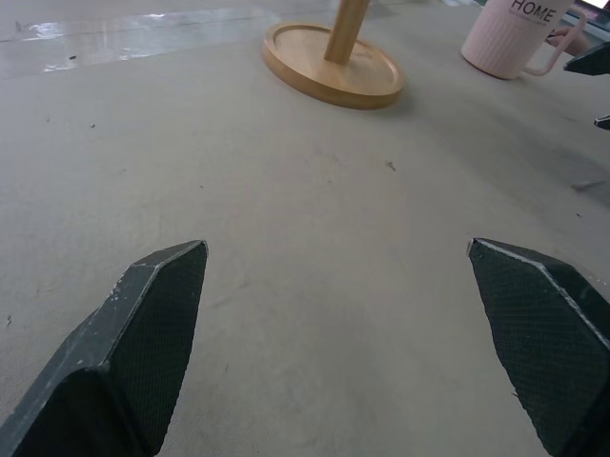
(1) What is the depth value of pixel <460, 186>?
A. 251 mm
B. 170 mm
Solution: A
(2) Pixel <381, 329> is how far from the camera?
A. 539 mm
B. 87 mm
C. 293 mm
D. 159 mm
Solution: D
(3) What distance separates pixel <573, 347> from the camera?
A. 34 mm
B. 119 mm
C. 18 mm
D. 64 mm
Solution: D
